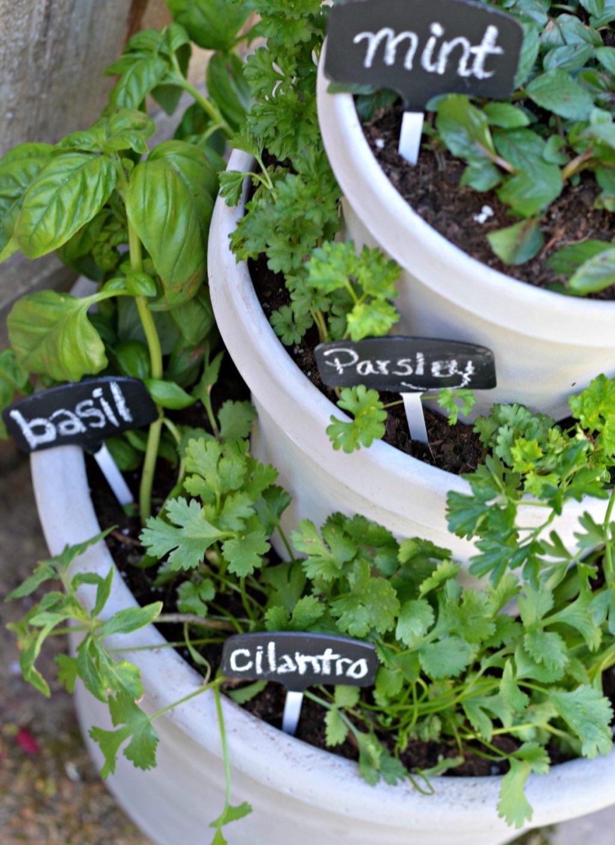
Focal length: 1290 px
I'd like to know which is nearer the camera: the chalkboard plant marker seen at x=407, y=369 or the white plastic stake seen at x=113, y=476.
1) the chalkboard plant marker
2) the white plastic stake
1) the chalkboard plant marker
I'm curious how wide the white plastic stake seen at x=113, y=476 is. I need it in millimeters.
9 millimeters
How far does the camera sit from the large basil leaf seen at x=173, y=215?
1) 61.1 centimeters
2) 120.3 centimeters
1) 61.1 centimeters
